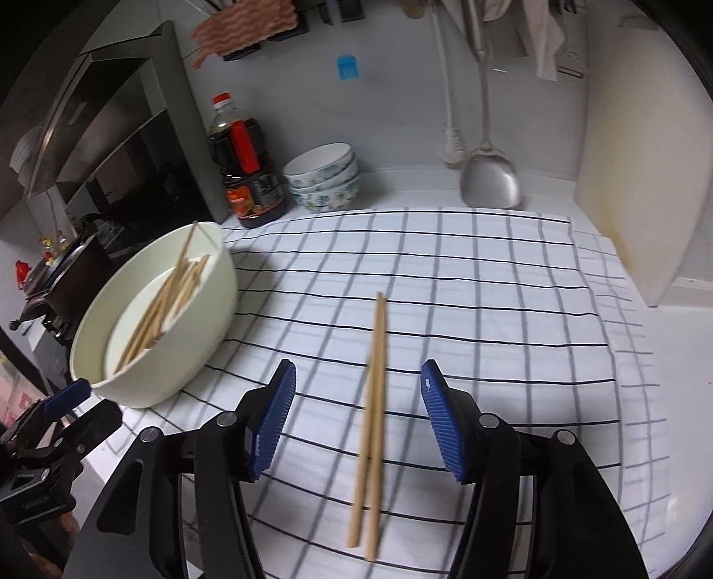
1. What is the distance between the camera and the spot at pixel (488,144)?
319 mm
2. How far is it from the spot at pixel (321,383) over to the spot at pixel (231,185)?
373 mm
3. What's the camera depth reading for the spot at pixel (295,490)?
166 mm
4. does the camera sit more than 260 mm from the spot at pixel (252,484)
nope
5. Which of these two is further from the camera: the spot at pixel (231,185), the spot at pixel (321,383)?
the spot at pixel (231,185)
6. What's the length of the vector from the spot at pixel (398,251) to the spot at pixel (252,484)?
294 mm
